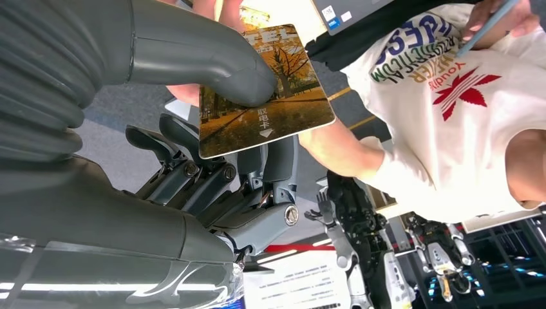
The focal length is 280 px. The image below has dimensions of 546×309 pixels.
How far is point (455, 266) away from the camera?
11.691 ft

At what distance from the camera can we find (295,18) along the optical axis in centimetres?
46.5

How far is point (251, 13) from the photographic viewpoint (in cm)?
43.7

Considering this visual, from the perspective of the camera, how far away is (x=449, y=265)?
3575 millimetres

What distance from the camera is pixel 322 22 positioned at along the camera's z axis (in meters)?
0.486

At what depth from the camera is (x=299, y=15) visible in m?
0.460
